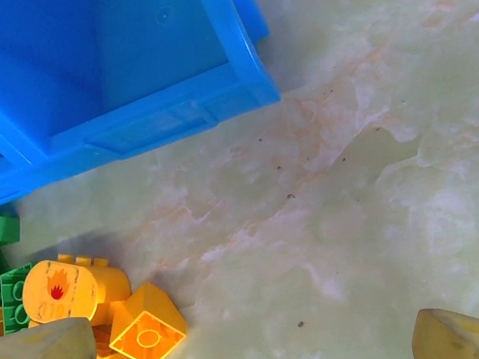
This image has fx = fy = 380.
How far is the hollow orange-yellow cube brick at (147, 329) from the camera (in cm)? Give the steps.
Physical size ≈ 4.1 cm
Endpoints: (122, 304), (169, 352)
Size in the image = √((169 - 122)² + (352 - 304)²) = 67 px
Distance from the camera = focal length × physical size / size in the image = 380 × 4.1 / 67 = 23.3 cm
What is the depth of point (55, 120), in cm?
24.0
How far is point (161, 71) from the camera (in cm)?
27.7
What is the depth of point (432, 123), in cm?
20.3
